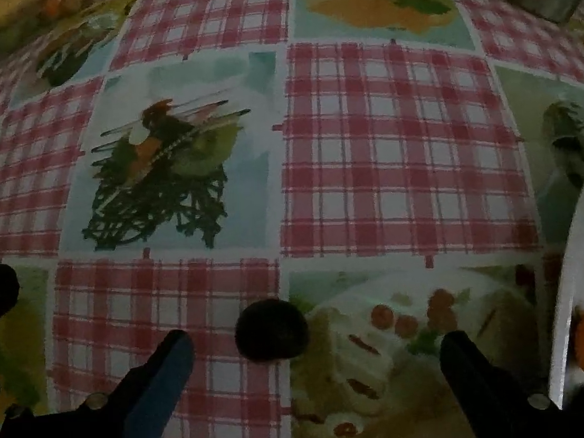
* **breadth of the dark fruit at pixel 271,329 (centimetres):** 2.6
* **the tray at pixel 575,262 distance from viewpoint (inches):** 3.8
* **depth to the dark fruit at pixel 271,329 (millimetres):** 107
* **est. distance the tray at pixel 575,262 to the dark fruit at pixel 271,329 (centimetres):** 11.8
